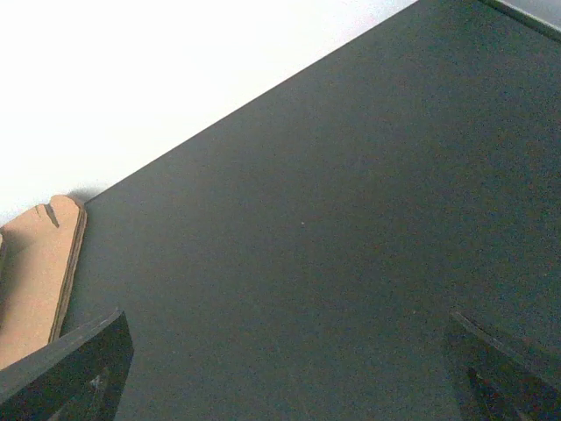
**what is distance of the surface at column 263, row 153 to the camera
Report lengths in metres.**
The depth is 0.444 metres.

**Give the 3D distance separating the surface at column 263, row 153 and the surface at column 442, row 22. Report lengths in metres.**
I'd say 0.273 metres.

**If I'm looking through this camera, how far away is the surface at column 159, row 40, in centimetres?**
It's 45.2 centimetres away.

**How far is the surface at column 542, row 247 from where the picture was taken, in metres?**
0.239 metres or so.

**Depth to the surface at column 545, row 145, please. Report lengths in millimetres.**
Estimated at 277 millimetres.

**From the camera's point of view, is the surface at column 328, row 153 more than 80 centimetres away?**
No

